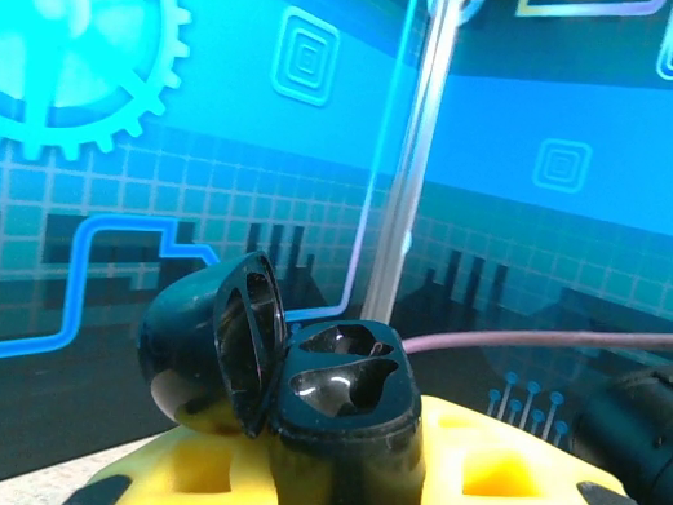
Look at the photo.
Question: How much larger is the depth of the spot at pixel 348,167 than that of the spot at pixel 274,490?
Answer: 75.7 cm

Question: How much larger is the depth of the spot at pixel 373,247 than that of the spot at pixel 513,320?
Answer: 12.4 cm

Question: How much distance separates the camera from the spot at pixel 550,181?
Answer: 76.4 cm

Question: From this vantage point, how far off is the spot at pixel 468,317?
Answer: 85.6 cm

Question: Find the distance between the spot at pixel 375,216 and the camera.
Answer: 90.6 cm

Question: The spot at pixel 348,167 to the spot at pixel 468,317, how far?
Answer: 32.5 cm

